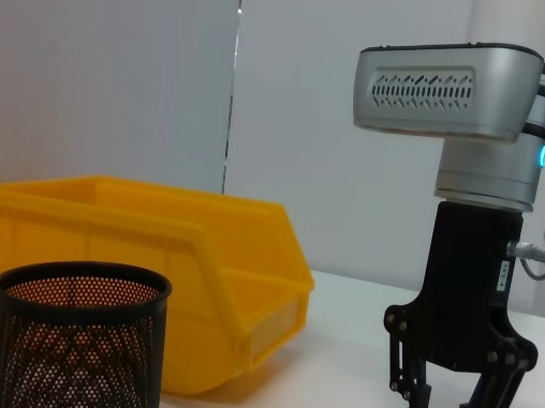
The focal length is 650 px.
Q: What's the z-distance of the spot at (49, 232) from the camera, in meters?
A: 0.450 m
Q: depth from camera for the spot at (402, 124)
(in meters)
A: 0.342 m
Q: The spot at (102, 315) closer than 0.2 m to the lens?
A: no
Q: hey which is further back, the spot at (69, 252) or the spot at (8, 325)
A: the spot at (69, 252)
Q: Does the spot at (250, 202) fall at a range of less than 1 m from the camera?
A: yes
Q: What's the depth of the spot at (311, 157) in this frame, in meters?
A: 0.827 m
